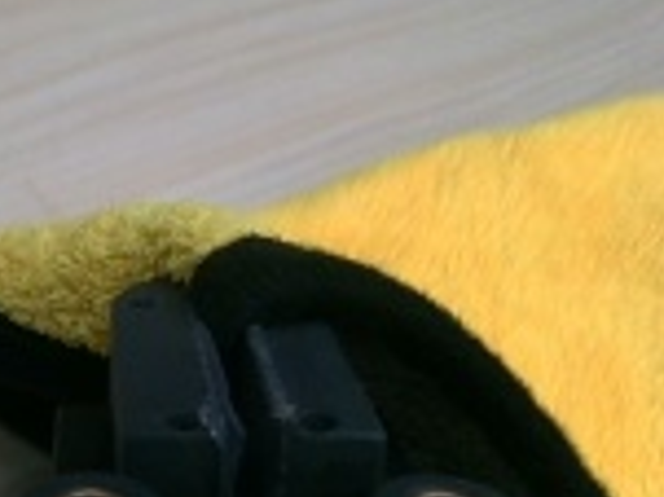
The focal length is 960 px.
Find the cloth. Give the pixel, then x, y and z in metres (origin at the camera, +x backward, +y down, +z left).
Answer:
(600, 270), at (-0.237, 0.005, -0.059)

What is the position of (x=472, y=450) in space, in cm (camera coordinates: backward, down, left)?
(-9.7, 2.0, -1.3)

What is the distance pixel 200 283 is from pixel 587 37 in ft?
0.997

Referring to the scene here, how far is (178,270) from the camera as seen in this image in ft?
0.399

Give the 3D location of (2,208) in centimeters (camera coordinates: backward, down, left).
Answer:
(-23.3, -1.0, 8.4)

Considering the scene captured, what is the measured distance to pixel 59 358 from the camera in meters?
0.149

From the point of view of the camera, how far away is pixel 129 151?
0.861 ft

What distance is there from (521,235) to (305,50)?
119 millimetres

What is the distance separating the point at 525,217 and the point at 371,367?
143 mm

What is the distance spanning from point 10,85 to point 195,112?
0.055m

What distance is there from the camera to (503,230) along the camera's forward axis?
0.233 meters

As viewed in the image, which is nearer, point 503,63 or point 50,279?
point 50,279

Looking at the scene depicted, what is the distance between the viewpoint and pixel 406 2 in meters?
0.361

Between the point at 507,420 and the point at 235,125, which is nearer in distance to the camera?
the point at 507,420

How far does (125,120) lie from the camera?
0.886 feet

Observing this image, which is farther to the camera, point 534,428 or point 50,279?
point 50,279

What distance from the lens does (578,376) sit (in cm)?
22.1

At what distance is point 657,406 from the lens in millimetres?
224
